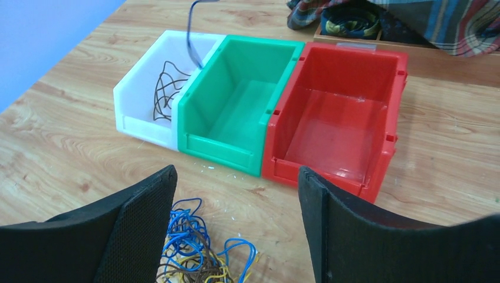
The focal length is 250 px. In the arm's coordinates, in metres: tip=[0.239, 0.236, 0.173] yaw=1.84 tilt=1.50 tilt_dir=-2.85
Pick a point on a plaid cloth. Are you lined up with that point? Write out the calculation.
Plaid cloth: pixel (457, 23)
Spot straight below the gripper: (273, 243)
Offset right in the picture ≈ 0.222 m
Offset up in the picture ≈ 0.190 m
Picture right, in the arm's axes = (cos(yaw), sin(yaw)) = (cos(1.84), sin(1.84)) = (-0.266, 0.964)
Picture up, in the arm's axes = (-sin(yaw), cos(yaw)) = (-0.964, -0.266)
Move = offset right × picture right + offset up × picture up = 0.222 × (-0.266, 0.964) + 0.190 × (-0.964, -0.266) = (-0.242, 0.163) m
Target = tip + move = (0.239, 0.236) + (-0.242, 0.163) = (-0.003, 0.399) m
Length of the move = √((-0.242)² + 0.163²) = 0.292 m
Lined up (within 0.02 m)? 0.292 ≥ 0.02, so no
